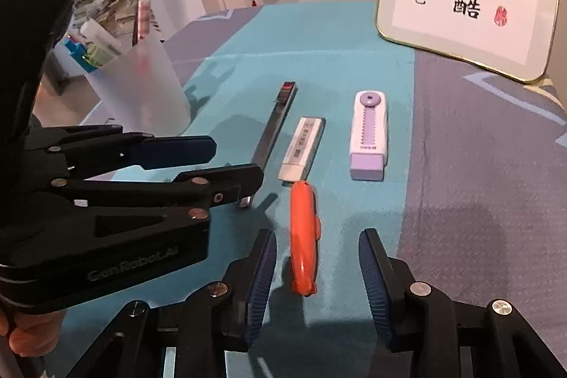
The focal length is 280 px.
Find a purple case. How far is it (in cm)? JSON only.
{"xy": [368, 135], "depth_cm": 18.0}
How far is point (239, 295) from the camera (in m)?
0.073
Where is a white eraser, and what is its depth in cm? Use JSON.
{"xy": [301, 149], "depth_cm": 18.7}
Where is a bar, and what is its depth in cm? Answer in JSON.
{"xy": [273, 124], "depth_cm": 21.7}
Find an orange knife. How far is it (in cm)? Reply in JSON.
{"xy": [304, 236], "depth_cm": 14.5}
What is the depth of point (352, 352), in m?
0.111
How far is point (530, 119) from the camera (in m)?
0.184
